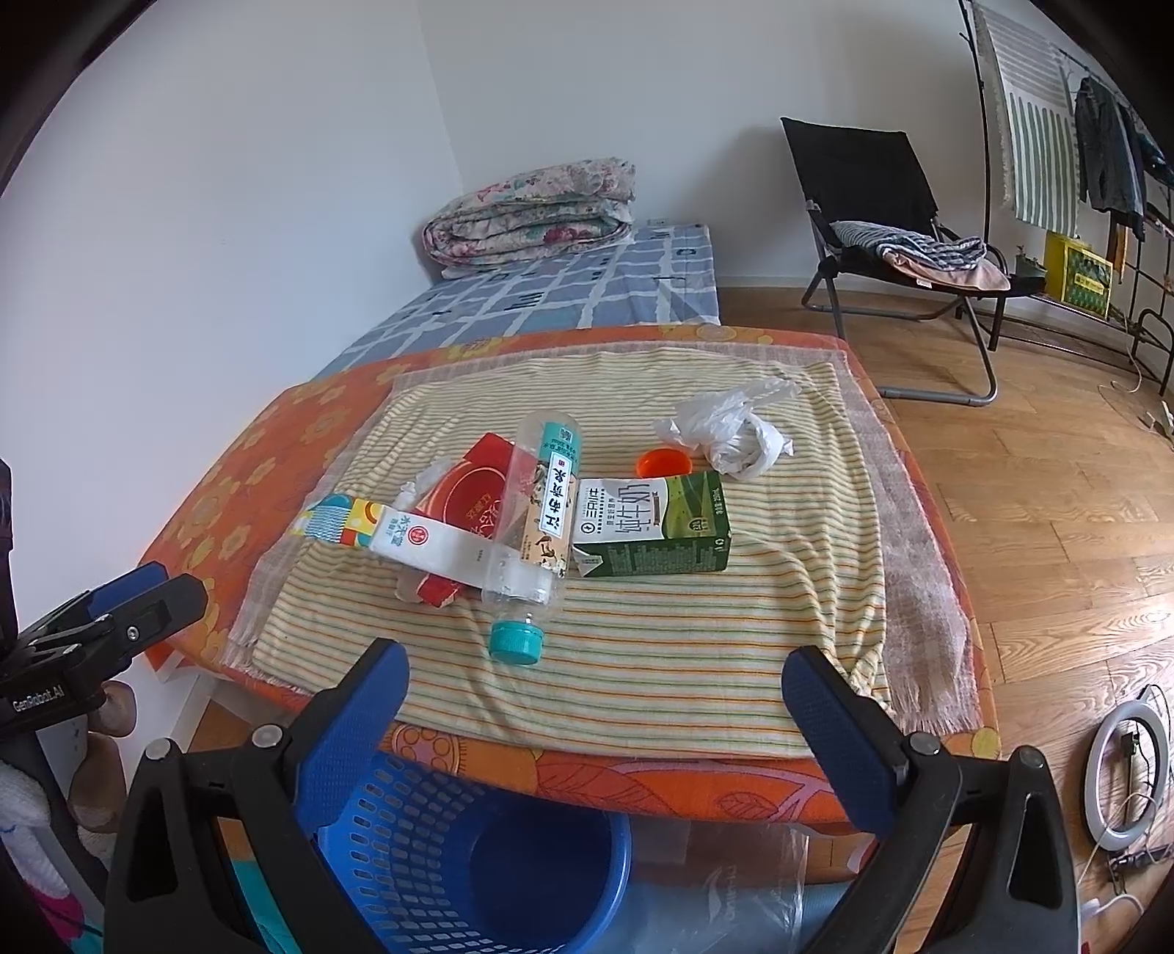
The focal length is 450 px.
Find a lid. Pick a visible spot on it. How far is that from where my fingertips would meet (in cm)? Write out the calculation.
Where the fingertips would meet: at (595, 636), depth ≈ 12.9 cm
Lid: at (515, 643), depth ≈ 25.0 cm
Forward = object depth - fingertip depth = 25.0 - 12.9 = 12.1 cm
Right of the fingertips ≈ -4.5 cm
Down from the fingertips ≈ 3.9 cm
Total distance = √(forward² + right² + down²) = √(12.1² + (-4.5)² + 3.9²) = 13.5 cm
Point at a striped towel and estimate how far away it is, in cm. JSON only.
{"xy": [654, 667], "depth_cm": 27.1}
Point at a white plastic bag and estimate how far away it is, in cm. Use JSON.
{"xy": [739, 445], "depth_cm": 35.9}
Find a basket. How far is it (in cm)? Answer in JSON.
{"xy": [446, 862], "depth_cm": 38.2}
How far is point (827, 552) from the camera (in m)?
0.298
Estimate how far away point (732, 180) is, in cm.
136.6
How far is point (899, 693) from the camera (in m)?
0.222
